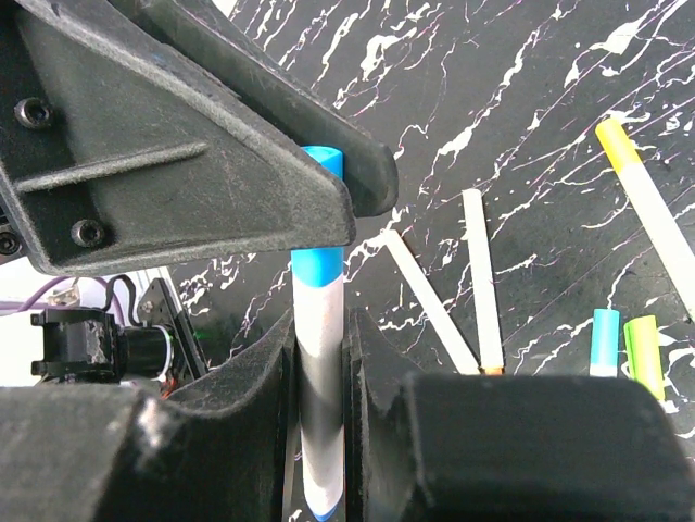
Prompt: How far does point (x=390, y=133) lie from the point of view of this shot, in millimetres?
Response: 346

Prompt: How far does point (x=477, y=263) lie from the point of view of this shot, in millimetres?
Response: 280

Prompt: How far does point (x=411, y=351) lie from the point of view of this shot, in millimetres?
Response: 311

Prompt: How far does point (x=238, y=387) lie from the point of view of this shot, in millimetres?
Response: 76

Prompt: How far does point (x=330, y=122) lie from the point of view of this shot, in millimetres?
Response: 94

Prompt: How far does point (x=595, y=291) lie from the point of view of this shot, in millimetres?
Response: 240

